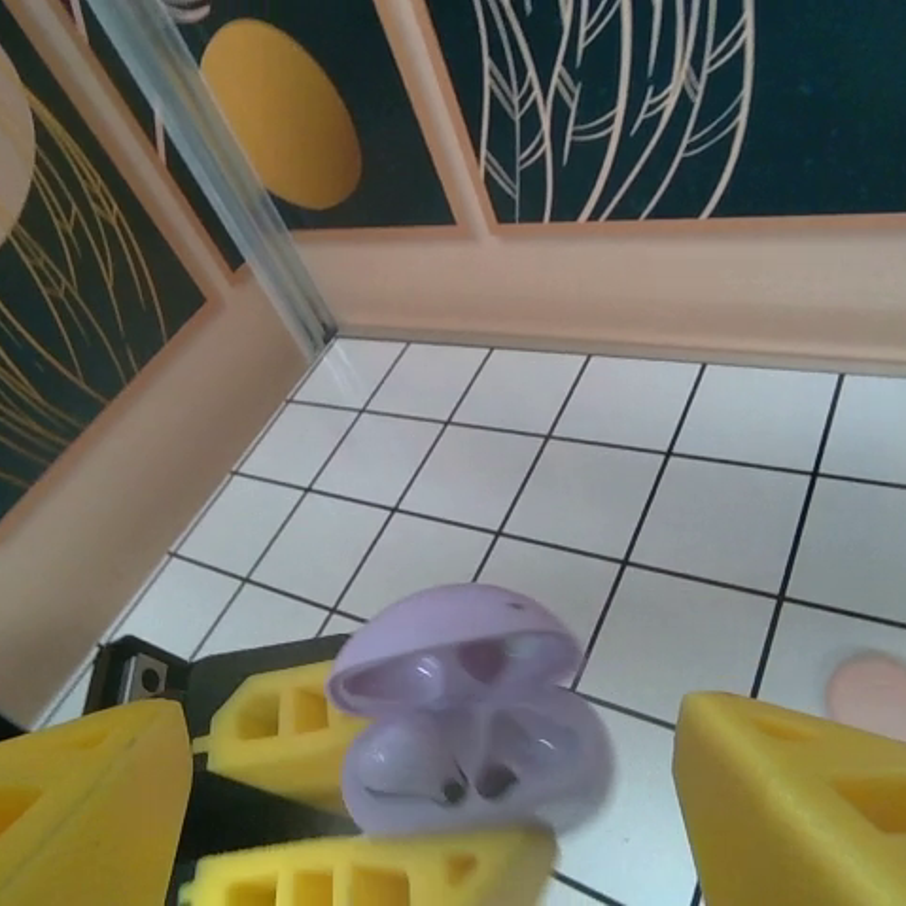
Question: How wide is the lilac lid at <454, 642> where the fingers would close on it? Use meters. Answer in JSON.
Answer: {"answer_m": 0.022}

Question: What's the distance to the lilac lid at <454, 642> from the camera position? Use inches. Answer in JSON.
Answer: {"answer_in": 5.1}

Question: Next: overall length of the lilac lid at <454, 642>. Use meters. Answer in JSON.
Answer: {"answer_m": 0.042}

